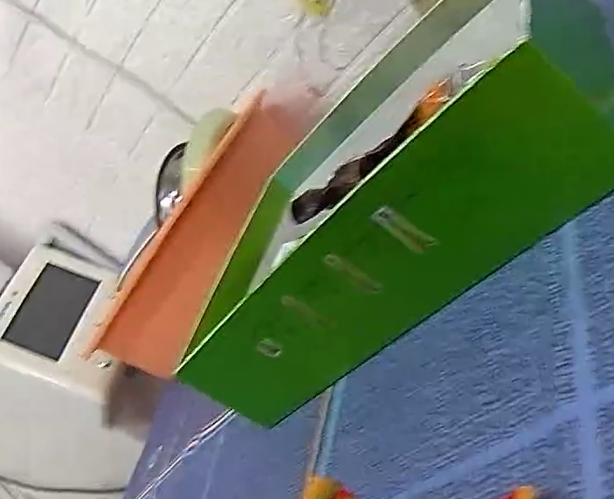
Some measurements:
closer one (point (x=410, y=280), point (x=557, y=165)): Point (x=557, y=165).
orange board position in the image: (x=191, y=244)
